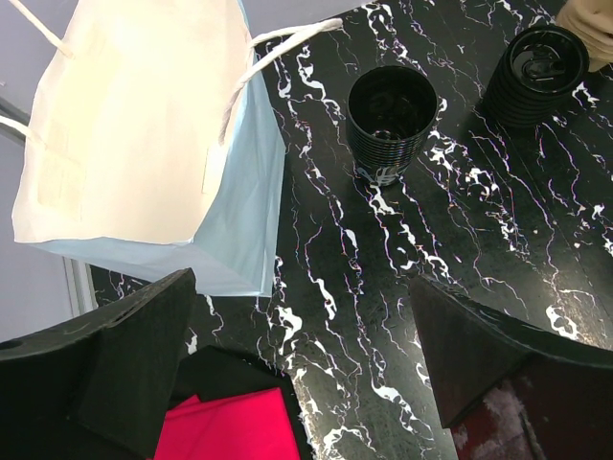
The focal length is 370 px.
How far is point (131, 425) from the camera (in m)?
0.10
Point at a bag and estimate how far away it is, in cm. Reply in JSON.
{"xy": [137, 187], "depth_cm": 37.1}
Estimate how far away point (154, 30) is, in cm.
31.7
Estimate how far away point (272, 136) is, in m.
0.41
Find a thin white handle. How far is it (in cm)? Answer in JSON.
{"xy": [50, 35], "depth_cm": 25.4}
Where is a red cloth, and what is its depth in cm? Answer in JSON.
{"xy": [247, 426], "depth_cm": 39.1}
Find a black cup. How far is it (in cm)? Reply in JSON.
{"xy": [543, 64], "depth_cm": 43.6}
